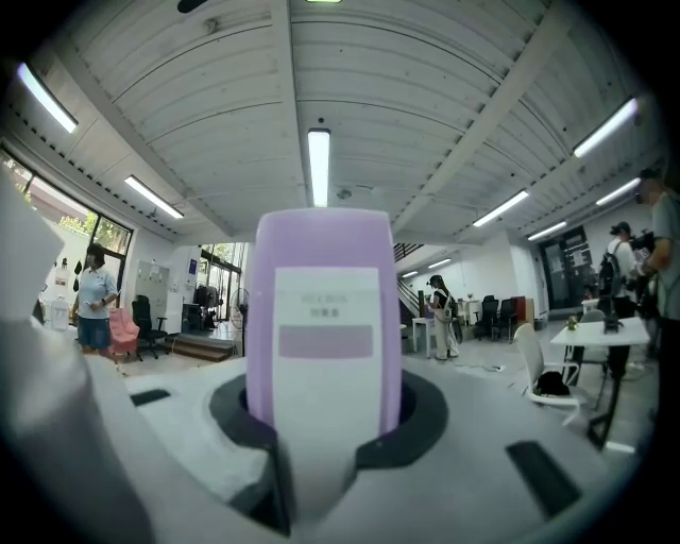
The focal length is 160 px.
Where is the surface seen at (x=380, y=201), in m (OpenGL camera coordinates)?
(0.880, 1.241, -2.641)

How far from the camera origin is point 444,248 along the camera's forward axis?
415.8 cm

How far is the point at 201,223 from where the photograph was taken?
118.37 inches

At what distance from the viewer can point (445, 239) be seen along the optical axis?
11.972ft

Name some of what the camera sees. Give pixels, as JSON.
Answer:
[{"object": "folder", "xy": [324, 320]}]

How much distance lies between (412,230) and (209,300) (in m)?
6.315

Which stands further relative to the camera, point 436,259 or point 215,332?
point 436,259

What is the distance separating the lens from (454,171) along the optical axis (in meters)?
1.596

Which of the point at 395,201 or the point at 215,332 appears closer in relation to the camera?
the point at 395,201

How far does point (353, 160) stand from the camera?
1.812 meters

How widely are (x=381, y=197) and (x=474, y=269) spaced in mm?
3786

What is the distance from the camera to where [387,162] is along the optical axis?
1798mm

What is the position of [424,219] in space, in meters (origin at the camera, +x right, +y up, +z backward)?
(2.016, 1.123, -3.094)

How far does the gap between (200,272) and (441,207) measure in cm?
677.5

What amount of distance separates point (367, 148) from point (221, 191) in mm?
2283

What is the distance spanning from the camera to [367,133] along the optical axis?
55.61 inches

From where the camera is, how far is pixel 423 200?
2307mm

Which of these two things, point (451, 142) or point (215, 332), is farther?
point (215, 332)
